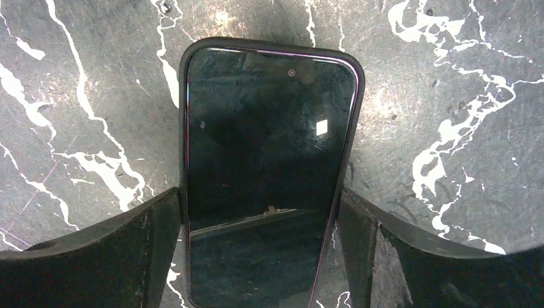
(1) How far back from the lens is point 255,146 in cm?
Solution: Roughly 12.4 cm.
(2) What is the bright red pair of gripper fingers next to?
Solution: The fingers are black, not red; they're beside a phone.
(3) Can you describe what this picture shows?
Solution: A dark phone lies face up on a dark grey marbled surface with white veins, with a black gripper finger on each side of it.
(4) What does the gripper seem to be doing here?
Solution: Gripping or releasing a phone
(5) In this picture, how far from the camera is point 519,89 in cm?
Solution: Depth: 13.1 cm.
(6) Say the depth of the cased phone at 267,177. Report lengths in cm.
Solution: Around 12.8 cm.
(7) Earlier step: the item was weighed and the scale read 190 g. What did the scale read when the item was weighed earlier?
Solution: The scale read 190 g.
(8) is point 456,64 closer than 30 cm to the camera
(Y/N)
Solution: Y
